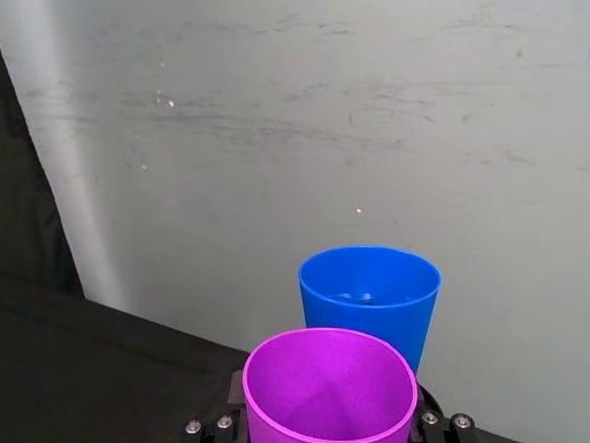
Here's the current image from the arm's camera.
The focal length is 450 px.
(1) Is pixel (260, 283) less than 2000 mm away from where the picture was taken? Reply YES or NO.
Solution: YES
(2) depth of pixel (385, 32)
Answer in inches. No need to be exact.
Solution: Approximately 22 in.
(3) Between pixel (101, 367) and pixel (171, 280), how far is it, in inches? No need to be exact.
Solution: Estimated: 19 in.
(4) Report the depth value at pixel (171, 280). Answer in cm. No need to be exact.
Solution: Estimated at 90 cm.
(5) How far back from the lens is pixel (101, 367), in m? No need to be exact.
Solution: It's roughly 0.41 m from the lens.
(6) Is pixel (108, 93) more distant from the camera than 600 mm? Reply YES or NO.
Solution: YES
